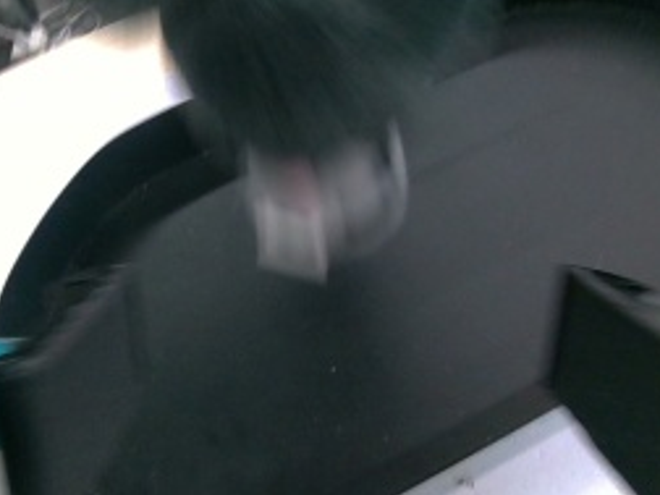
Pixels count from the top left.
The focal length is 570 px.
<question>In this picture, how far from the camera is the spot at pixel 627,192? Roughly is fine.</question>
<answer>Approx. 8 inches.</answer>
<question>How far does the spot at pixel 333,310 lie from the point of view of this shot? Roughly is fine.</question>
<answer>Approx. 8 inches.</answer>
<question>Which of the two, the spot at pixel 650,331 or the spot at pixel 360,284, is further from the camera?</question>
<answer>The spot at pixel 360,284.</answer>
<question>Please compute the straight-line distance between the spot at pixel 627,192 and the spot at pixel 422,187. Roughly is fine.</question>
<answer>Approx. 3 inches.</answer>
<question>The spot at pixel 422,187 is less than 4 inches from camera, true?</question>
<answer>No.</answer>
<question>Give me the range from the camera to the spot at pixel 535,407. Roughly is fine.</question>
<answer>Approx. 7 inches.</answer>
